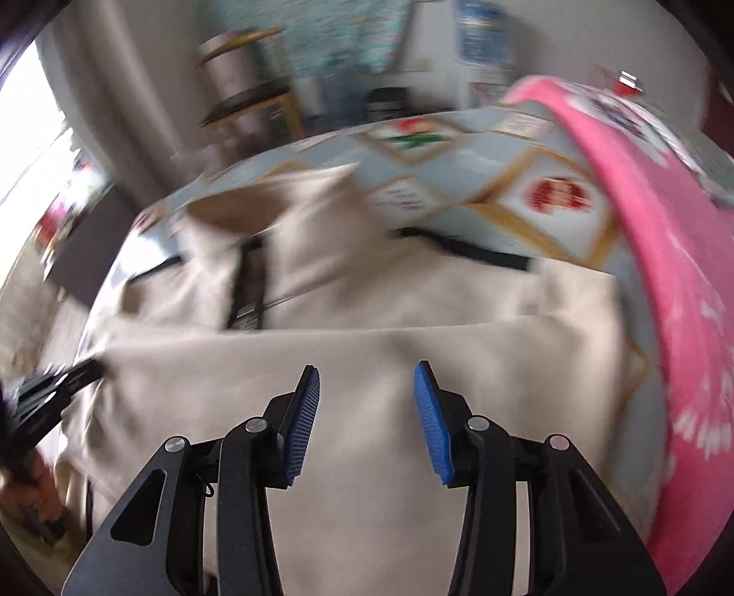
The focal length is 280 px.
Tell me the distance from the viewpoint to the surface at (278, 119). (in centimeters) 138.0 centimeters.
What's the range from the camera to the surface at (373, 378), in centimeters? 14.5 centimeters.
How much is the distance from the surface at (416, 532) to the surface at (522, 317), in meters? 0.130 meters.
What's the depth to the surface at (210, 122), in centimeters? 87.1 centimeters.
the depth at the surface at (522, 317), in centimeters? 14.8 centimeters.
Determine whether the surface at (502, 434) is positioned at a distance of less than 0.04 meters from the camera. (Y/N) N.
